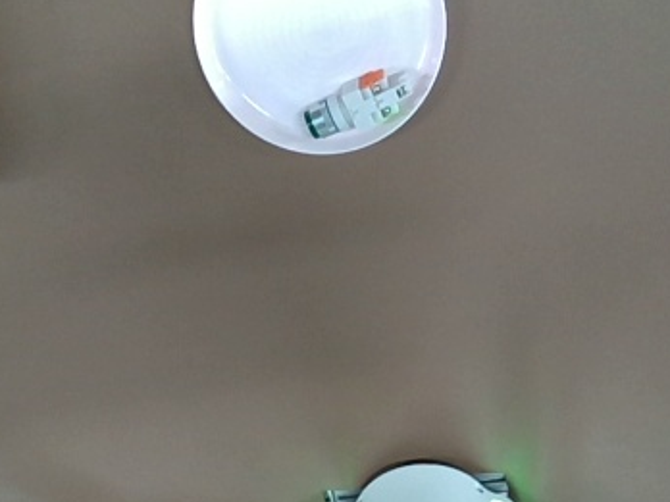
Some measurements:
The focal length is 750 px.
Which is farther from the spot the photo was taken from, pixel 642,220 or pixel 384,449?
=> pixel 384,449
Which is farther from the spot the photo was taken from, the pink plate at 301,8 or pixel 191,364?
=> pixel 191,364
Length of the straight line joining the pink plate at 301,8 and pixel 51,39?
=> 7.6 inches
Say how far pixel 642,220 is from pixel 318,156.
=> 10.8 inches
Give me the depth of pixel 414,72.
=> 22.4 inches
